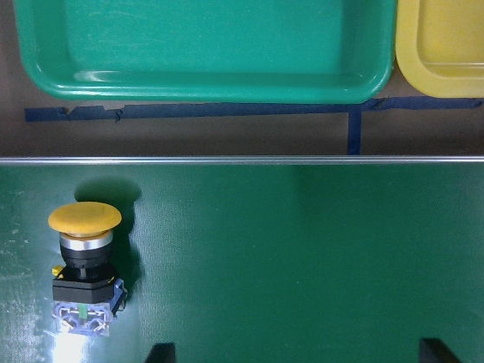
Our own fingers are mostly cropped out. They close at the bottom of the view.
sideways and up-down fingertip shift to the green tray located at (x=226, y=51): Left: 1.6 inches, then up: 6.3 inches.
the green tray located at (x=226, y=51) distance to camera: 11.4 inches.
